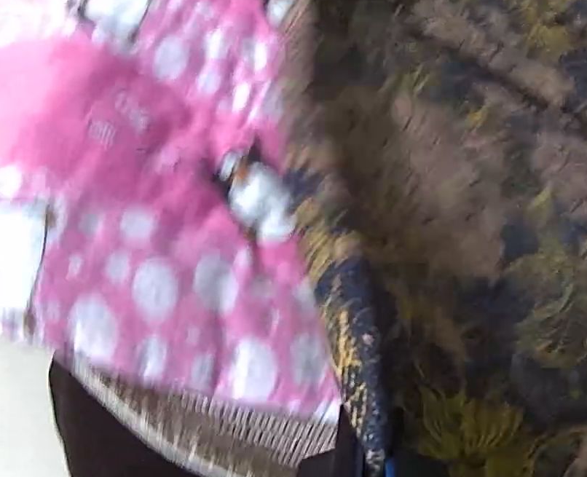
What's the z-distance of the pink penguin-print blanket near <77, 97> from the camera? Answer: Approx. 0.169m
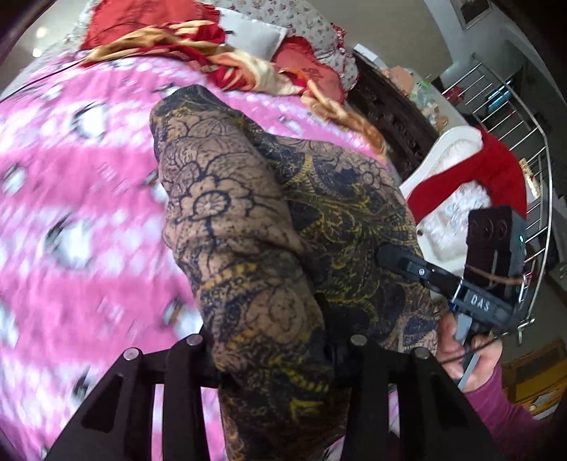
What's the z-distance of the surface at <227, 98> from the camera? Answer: Approx. 0.263m
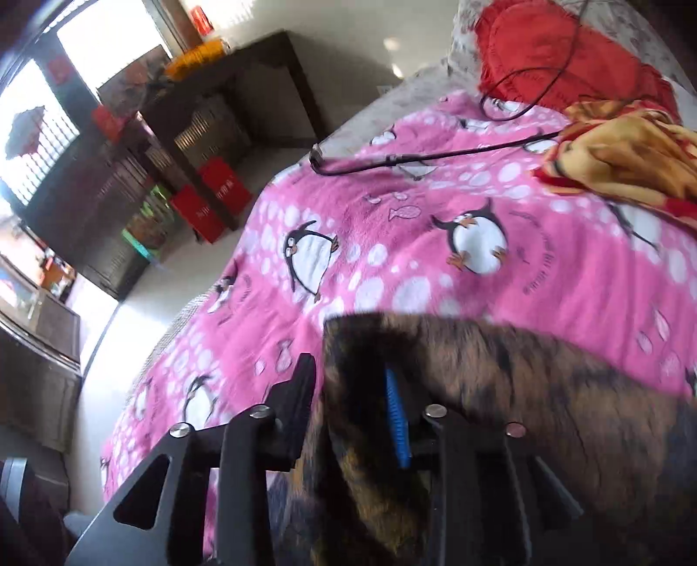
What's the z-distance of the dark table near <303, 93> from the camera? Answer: Approx. 1.191m
